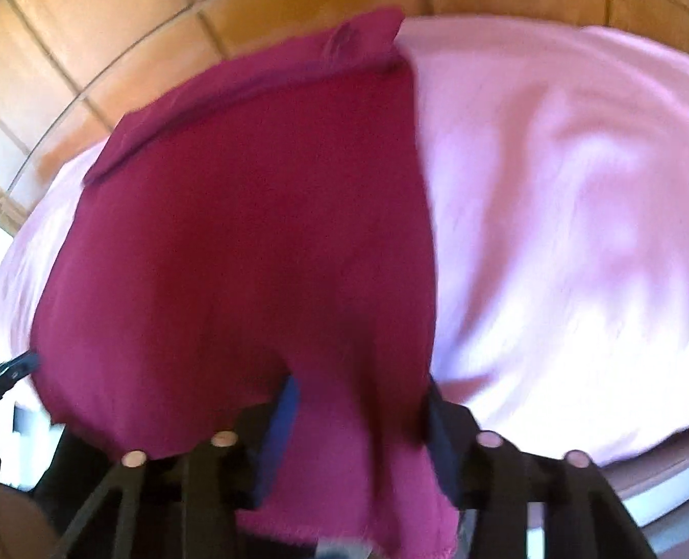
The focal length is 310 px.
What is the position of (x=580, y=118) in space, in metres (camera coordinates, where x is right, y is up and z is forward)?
(0.152, 0.110, 0.141)

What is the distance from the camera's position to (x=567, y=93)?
0.158m

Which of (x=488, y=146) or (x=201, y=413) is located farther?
(x=488, y=146)

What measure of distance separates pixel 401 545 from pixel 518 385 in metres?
0.076

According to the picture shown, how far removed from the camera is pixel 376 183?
5.62 inches

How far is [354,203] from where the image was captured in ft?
0.460

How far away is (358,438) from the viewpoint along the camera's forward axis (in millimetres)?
103

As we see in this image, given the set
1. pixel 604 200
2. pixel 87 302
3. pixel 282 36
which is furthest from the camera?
pixel 282 36

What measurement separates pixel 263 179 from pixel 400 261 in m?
0.092

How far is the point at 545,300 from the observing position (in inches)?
4.27

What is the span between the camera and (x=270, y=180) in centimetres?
16.1

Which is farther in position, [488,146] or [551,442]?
[488,146]

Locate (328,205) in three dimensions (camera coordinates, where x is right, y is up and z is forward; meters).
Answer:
(-0.007, 0.035, 0.144)

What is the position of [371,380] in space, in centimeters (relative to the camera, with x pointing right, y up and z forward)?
(1.0, -3.6, 10.8)

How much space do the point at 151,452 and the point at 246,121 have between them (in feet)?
0.713

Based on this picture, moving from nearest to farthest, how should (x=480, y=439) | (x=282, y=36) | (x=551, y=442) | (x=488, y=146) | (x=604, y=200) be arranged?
1. (x=480, y=439)
2. (x=551, y=442)
3. (x=604, y=200)
4. (x=488, y=146)
5. (x=282, y=36)

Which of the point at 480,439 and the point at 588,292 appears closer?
the point at 480,439

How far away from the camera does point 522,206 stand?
0.128 metres

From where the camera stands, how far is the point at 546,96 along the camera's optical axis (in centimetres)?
15.9

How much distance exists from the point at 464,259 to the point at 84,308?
0.847 ft

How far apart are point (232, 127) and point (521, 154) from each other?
0.191 metres

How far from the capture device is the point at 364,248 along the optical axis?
12.9 centimetres
